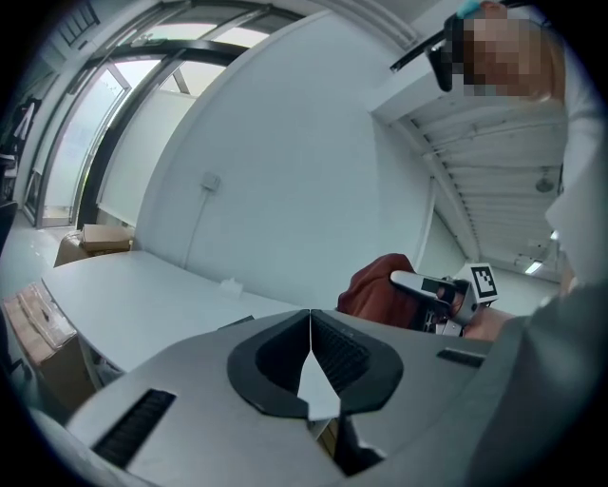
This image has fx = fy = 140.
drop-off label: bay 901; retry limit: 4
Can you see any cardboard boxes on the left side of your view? Yes, there are cardboard boxes on the left.
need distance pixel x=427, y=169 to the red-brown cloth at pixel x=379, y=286 204.5 centimetres
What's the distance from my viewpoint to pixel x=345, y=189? 95.3 centimetres
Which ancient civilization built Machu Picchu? The Inca
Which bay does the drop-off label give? Bay 901
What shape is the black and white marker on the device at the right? The marker is roughly square.
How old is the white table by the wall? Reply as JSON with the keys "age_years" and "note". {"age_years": null, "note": "The table's age can't be told from a photo."}
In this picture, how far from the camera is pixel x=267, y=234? 80.4 centimetres
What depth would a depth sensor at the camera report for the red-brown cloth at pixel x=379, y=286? 20.4 centimetres
